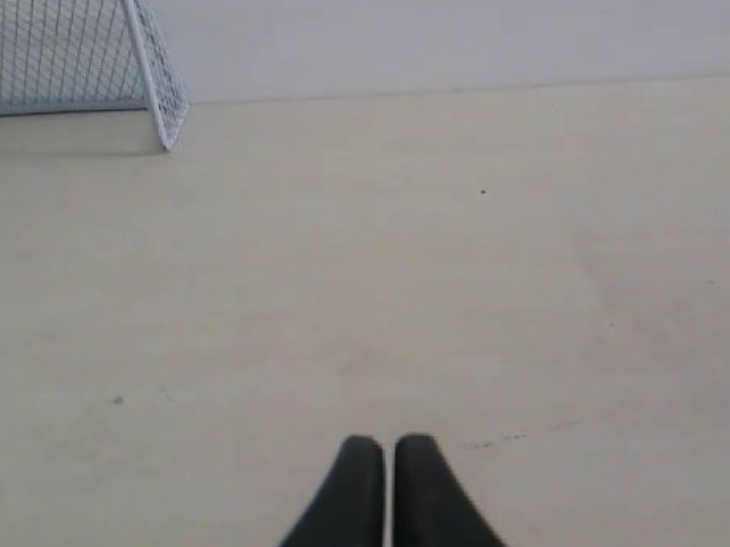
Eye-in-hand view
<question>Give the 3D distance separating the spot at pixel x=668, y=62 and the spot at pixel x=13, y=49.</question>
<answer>My estimate is 53.1 centimeters.</answer>
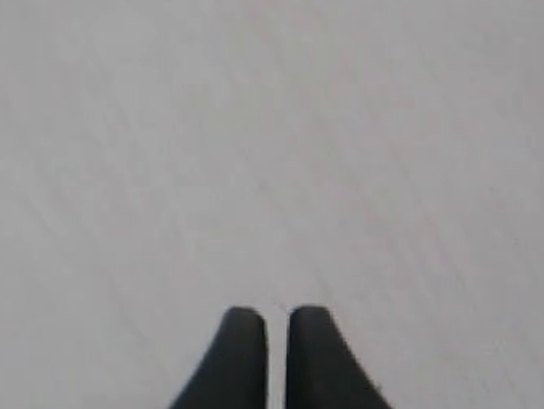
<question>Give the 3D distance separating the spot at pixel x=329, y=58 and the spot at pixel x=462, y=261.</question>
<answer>My estimate is 4.9 centimeters.</answer>
